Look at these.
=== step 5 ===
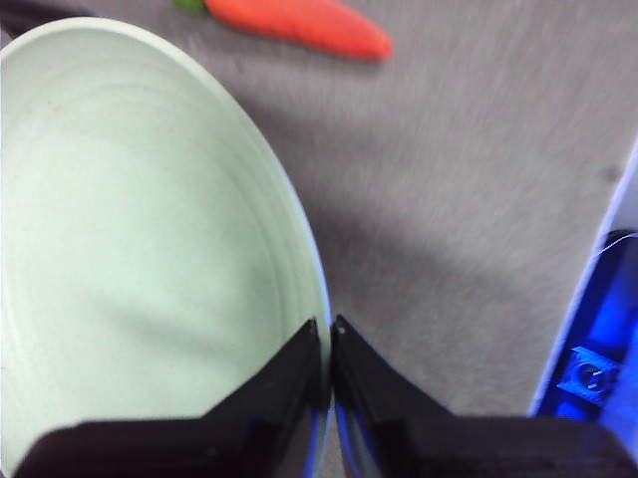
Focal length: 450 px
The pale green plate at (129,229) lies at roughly 0.169 m from the camera.
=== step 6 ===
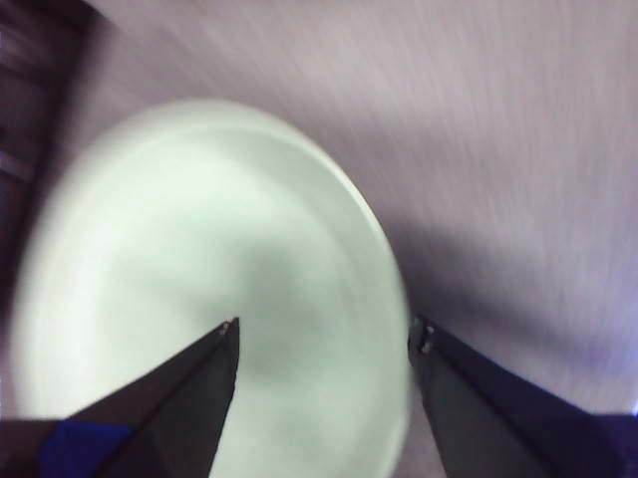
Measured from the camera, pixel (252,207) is 0.215 m away.
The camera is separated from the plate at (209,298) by 0.219 m.
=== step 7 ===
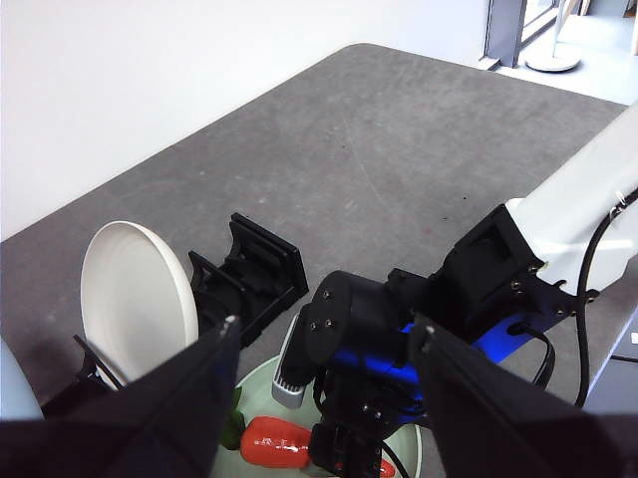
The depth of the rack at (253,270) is 0.578 m.
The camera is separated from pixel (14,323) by 0.603 m.
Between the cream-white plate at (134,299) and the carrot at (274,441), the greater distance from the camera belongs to the cream-white plate.
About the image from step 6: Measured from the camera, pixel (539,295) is 0.174 m away.
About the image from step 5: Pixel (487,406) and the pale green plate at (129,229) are 0.204 m apart.
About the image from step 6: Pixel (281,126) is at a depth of 0.222 m.
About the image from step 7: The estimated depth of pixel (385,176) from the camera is 0.718 m.
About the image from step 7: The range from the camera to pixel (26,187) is 0.719 m.
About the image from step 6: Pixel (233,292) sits 0.215 m from the camera.
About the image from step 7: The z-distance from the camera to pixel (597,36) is 2.474 m.
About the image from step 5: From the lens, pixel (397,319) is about 0.268 m away.
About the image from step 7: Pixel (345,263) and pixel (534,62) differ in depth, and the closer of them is pixel (345,263).
